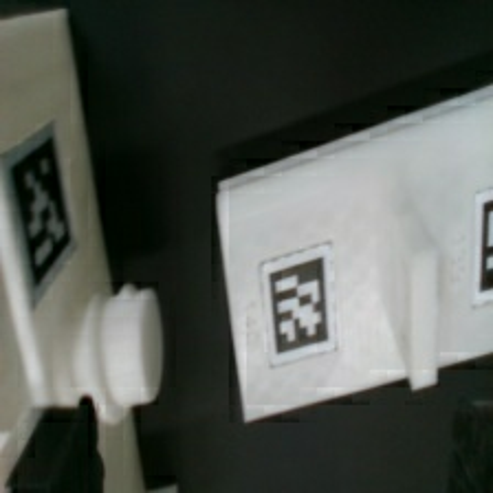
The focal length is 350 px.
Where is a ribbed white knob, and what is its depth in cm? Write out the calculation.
Location: (130, 320)
Endpoints: (102, 346), (161, 346)
Apparent span = 161 − 102 = 59 px
True span ≈ 1.9 cm
Depth = focal length × true span / apparent span = 350 × 1.9 / 59 = 11.3 cm
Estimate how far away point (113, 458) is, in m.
0.135
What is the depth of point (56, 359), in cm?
10.3
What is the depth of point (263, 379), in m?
0.138
